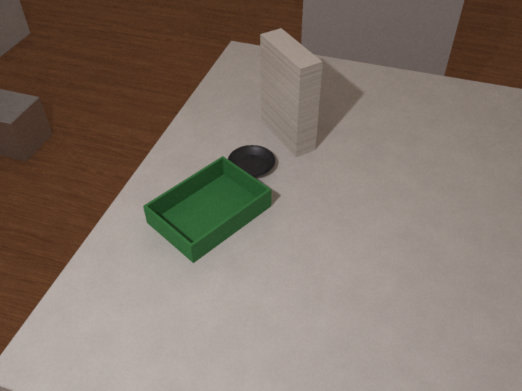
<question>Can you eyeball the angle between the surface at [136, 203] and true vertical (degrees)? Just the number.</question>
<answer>90</answer>
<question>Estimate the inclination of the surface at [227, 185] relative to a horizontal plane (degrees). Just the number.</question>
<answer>0</answer>
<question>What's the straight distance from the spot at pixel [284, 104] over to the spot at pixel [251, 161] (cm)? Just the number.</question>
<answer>13.4</answer>
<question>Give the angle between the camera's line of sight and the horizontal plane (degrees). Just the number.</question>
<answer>45</answer>
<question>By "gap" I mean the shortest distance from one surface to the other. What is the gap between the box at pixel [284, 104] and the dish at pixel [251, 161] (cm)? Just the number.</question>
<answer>4.3</answer>
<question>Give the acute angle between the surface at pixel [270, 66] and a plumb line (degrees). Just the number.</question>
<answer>0</answer>
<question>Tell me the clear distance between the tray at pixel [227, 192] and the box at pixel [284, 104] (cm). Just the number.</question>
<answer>13.6</answer>
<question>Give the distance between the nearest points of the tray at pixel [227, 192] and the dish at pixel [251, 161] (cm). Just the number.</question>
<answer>0.5</answer>
